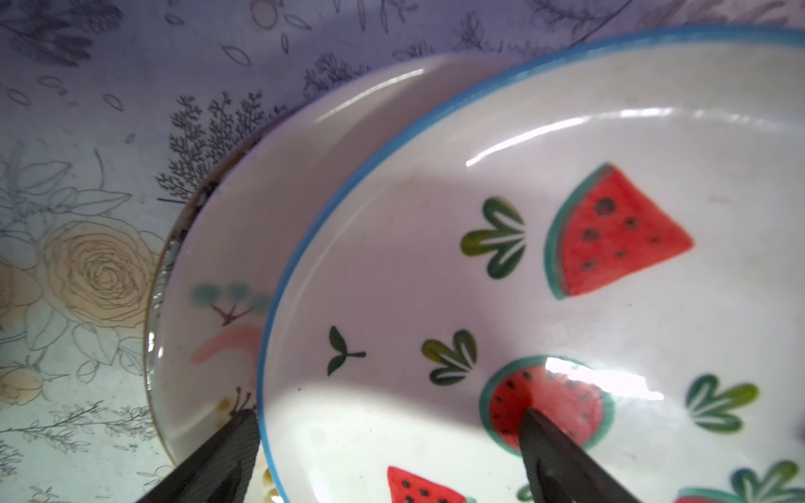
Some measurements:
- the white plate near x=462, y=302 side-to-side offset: right 23mm
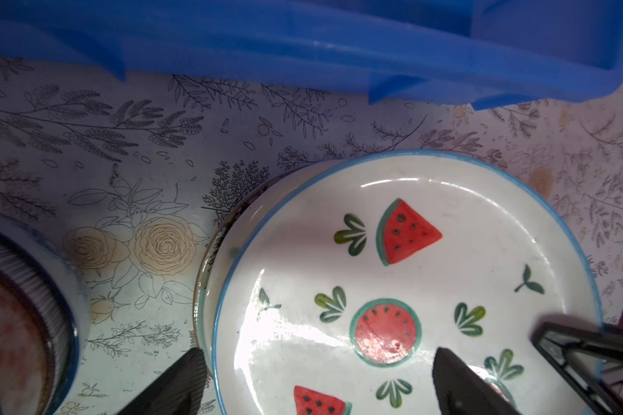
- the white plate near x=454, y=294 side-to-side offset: right 79mm
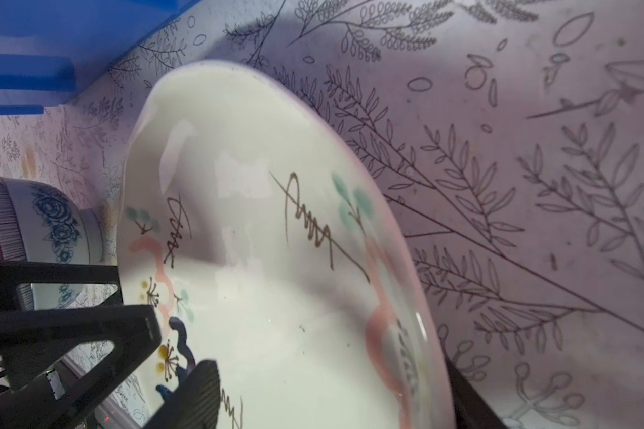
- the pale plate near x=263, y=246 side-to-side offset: left 24mm
